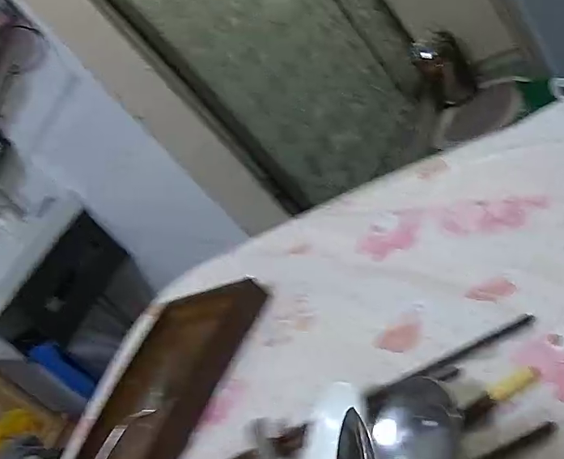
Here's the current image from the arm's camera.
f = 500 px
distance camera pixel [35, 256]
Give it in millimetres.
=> 1157 mm
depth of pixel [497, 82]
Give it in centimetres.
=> 198.5 cm
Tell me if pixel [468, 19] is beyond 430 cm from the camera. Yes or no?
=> no
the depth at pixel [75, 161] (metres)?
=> 1.164 m
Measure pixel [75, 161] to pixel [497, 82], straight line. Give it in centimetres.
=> 170.9 cm
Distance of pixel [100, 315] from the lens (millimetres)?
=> 1494 mm
